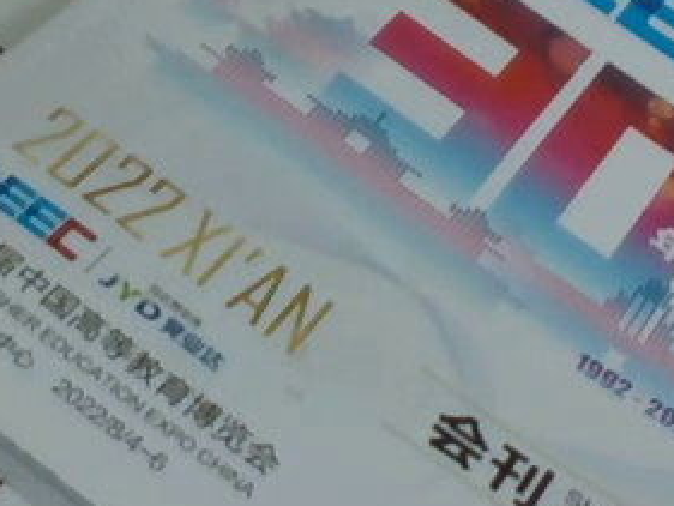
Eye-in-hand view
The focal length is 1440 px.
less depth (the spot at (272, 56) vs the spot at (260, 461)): The spot at (260, 461)
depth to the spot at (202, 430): 29.6 centimetres
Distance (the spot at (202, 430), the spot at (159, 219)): 5.5 centimetres
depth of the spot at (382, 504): 29.8 centimetres
